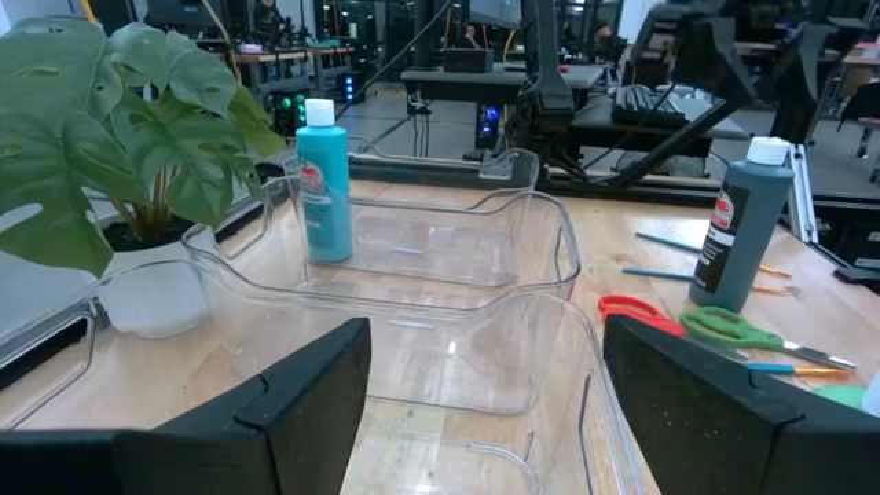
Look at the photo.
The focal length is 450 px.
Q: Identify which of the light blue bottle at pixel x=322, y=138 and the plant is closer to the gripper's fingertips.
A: The plant.
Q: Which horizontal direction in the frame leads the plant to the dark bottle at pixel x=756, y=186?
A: Right.
